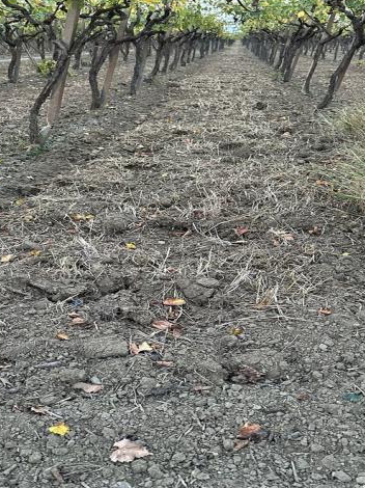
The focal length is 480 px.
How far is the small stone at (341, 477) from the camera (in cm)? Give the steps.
Edge pixels: (332, 471), (350, 481)
Real size ≈ 7.3 cm
Size in the image = √((350 - 332)² + (481 - 471)²) = 21 px
Distance from the camera = focal length × real size / size in the image = 480 × 7.3 / 21 = 166.9 cm
